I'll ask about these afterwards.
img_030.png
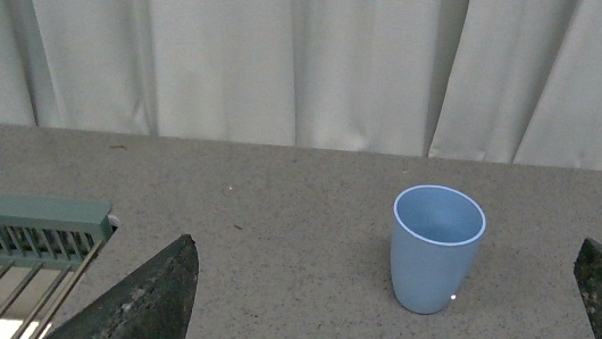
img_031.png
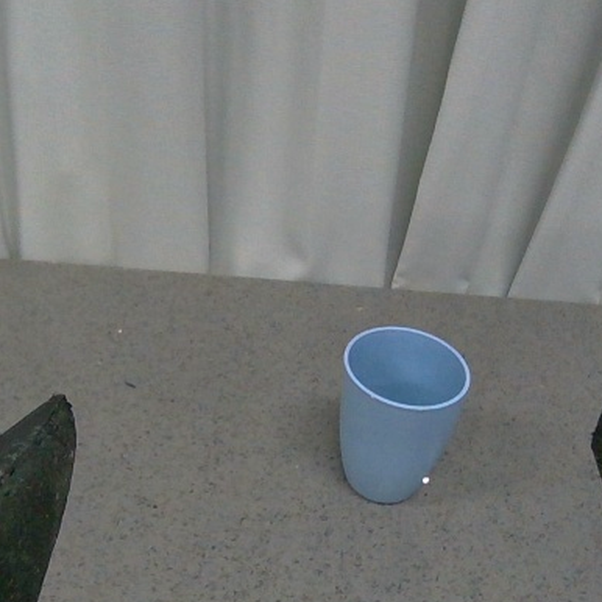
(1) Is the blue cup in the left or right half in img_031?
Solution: right
